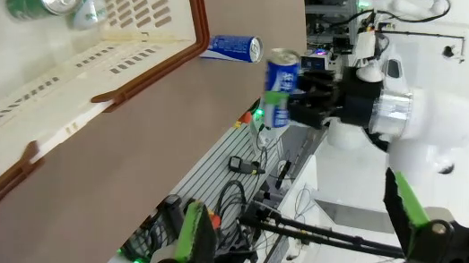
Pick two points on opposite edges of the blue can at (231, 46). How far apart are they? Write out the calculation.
Real span ≈ 4.8 cm
Endpoints: (231, 60), (232, 35)
Span in pixels = sqrt((232 - 231)^2 + (60 - 35)^2) = 25 px
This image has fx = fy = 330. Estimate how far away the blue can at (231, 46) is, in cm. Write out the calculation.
Distance = focal length * real span / span in pixels = 330 * 4.8 / 25 = 63.4 cm
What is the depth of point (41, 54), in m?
0.347
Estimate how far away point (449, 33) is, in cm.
411.4
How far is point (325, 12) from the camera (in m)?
2.745
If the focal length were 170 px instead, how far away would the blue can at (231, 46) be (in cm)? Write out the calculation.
Distance = focal length * real span / span in pixels = 170 * 4.8 / 25 = 32.6 cm
